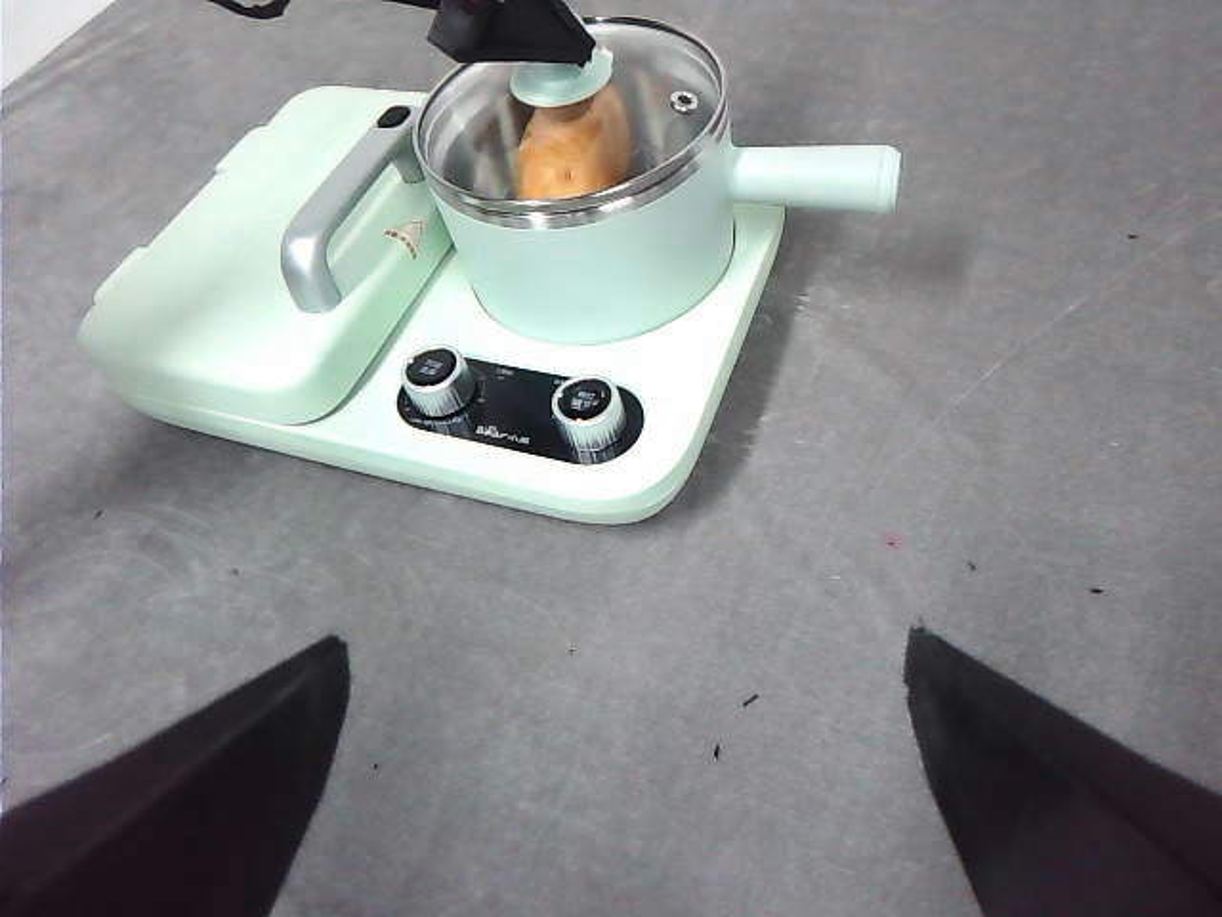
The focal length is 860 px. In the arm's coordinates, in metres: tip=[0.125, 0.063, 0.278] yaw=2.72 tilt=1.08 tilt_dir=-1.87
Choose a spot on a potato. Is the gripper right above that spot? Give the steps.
Potato: pixel (569, 151)
Spot straight below the gripper: below the picture
Offset right in the picture ≈ -0.053 m
Offset up in the picture ≈ 0.328 m
Picture right, in the arm's axes = (cos(yaw), sin(yaw)) = (cos(2.72), sin(2.72)) = (-0.912, 0.409)
Picture up, in the arm's axes = (-sin(yaw), cos(yaw)) = (-0.409, -0.912)
Move = offset right × picture right + offset up × picture up = -0.053 × (-0.912, 0.409) + 0.328 × (-0.409, -0.912) = (-0.086, -0.321) m
New position = tip + move = (0.125, 0.063) + (-0.086, -0.321) = (0.039, -0.258) m
Distance to move = √((-0.086)² + (-0.321)²) = 0.332 m
Lined up (within 0.02 m)? 0.332 ≥ 0.02, so no
